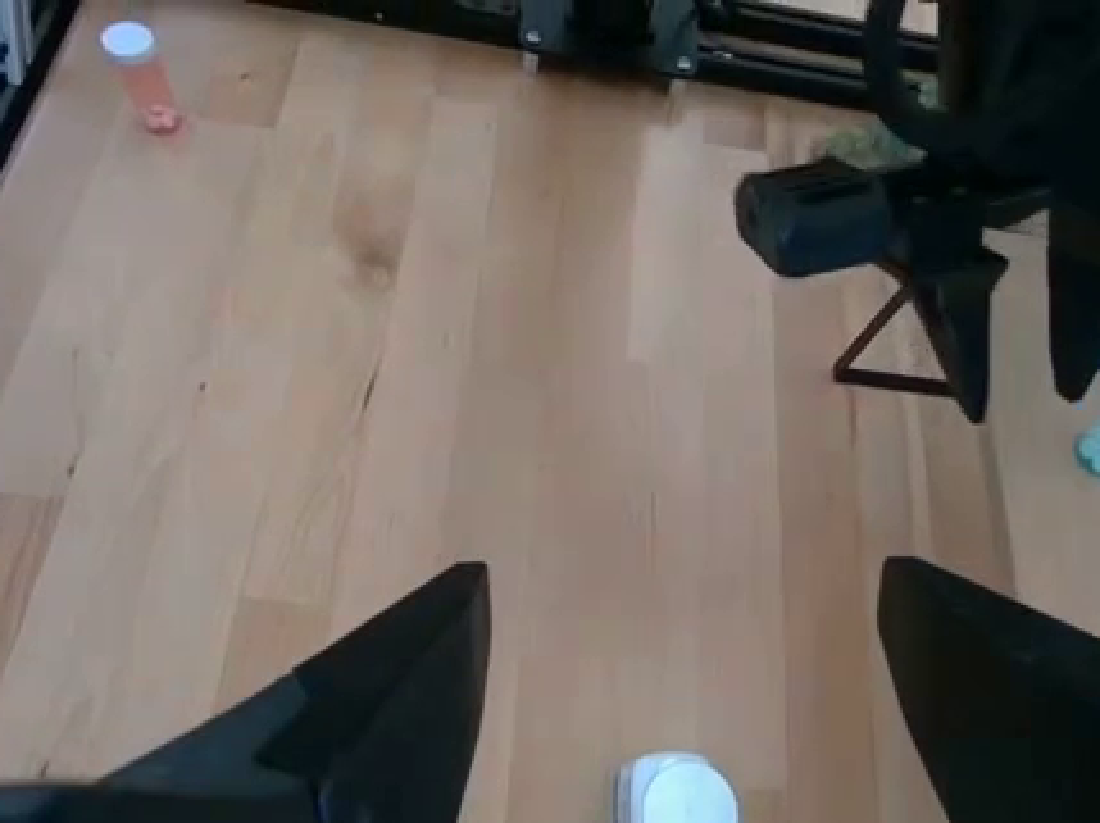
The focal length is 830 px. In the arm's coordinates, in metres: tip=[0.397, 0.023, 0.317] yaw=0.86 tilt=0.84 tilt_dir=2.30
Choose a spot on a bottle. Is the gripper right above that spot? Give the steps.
Bottle: at (678, 814)
Spot straight below the gripper: (538, 792)
Gap right in the image ≈ 0.050 m
Gap up in the image ≈ -0.014 m
Image right, in the arm's axes = (cos(yaw), sin(yaw)) = (cos(0.86), sin(0.86)) = (0.652, 0.758)
Image up, in the arm's axes = (-sin(yaw), cos(yaw)) = (-0.758, 0.652)
Move = gap right · image right + gap up · image up = 0.050 · (0.652, 0.758) + (-0.014) · (-0.758, 0.652) = (0.043, 0.029) m
Goal = tip + move = (0.397, 0.023) + (0.043, 0.029) = (0.440, 0.052) m
Distance to move = √(0.043² + 0.029²) = 0.052 m
Lined up (within 0.02 m)? 0.052 ≥ 0.02, so no
